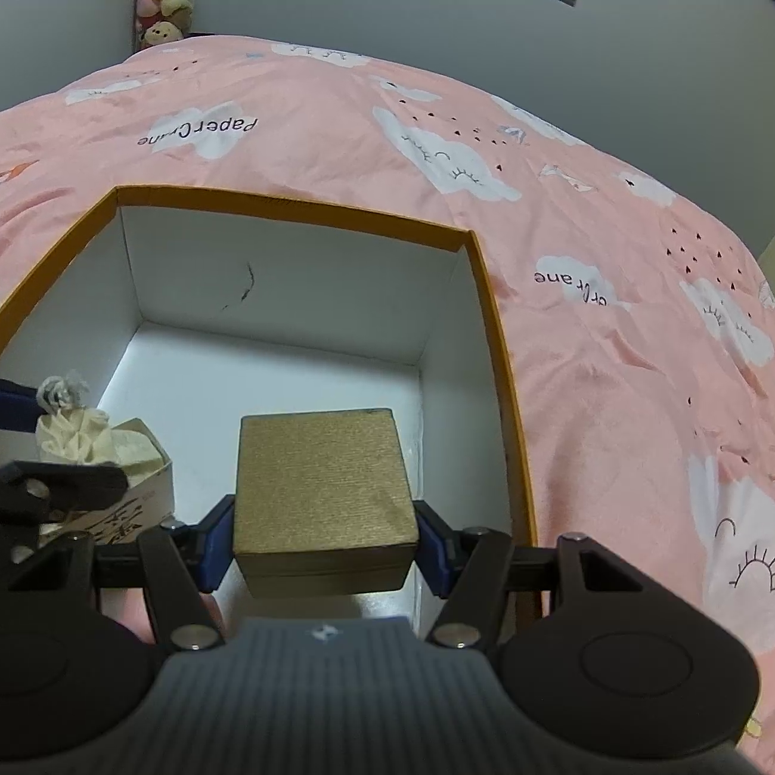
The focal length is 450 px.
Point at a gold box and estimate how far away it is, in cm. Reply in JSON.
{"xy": [325, 520], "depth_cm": 12.1}
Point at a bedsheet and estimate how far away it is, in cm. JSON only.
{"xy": [587, 310], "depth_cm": 43.2}
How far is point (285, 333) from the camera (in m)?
0.311
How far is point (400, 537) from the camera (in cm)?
11.7
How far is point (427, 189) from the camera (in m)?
0.488
